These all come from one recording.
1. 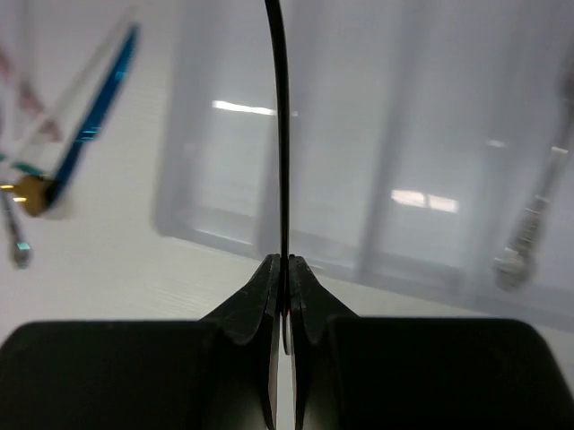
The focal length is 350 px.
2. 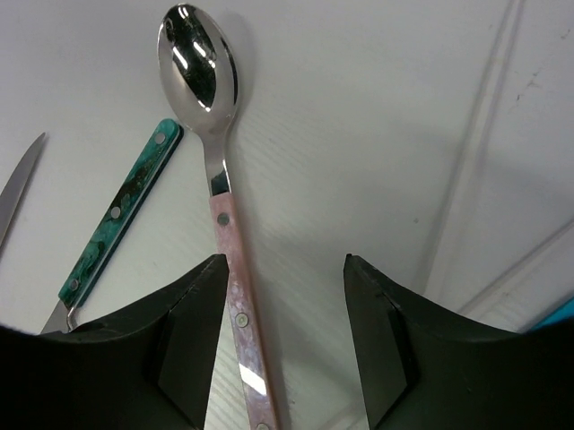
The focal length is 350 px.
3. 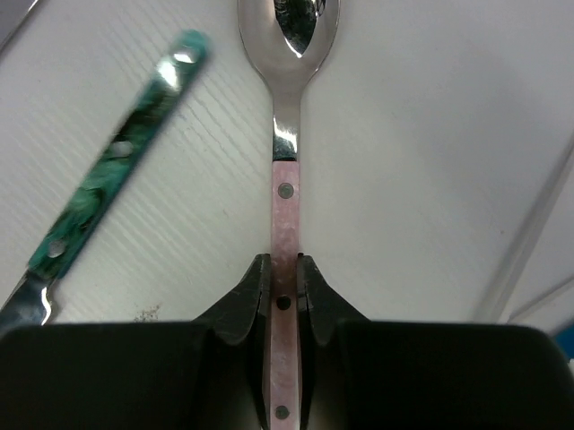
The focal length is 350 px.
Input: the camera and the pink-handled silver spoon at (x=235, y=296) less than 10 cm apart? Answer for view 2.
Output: No
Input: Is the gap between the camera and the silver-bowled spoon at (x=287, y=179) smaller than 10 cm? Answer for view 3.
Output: No
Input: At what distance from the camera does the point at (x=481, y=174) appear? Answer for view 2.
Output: 14.0 cm, roughly.
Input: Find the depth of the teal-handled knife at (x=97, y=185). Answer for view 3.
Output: About 13.9 cm from the camera.
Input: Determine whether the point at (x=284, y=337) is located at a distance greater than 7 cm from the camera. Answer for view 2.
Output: Yes
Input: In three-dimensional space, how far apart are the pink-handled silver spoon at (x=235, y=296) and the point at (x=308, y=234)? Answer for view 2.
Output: I get 4.4 cm.
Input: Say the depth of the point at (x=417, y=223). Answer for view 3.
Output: About 15.8 cm from the camera.
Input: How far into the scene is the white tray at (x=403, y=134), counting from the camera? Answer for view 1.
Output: Depth: 27.5 cm.
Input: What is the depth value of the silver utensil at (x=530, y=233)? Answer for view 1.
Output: The depth is 26.0 cm.
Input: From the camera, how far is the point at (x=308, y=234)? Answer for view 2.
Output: 15.9 cm, roughly.
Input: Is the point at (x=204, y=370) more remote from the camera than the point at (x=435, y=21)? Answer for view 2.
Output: No
